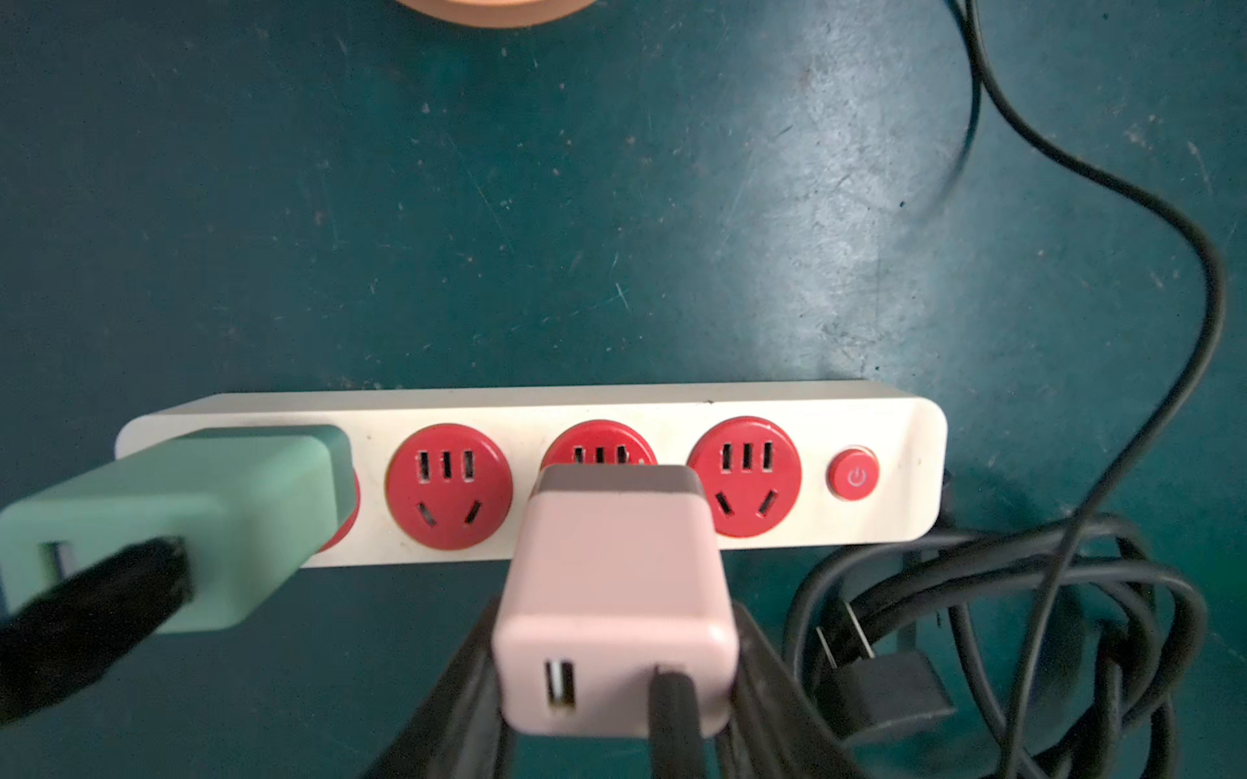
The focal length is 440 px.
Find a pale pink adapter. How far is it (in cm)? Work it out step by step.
Position in the image: (617, 607)
Opposite edges: (502, 599), (729, 602)
Apparent span = sqrt((729 - 502)^2 + (602 - 599)^2) = 227 px
Real span ≈ 3.9 cm
Distance = focal length * real span / apparent span = 440 * 3.9 / 227 = 7.6 cm
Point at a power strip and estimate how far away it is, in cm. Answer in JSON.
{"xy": [868, 436], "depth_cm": 13.8}
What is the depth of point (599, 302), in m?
0.154
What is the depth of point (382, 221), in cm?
14.5
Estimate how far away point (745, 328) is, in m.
0.159
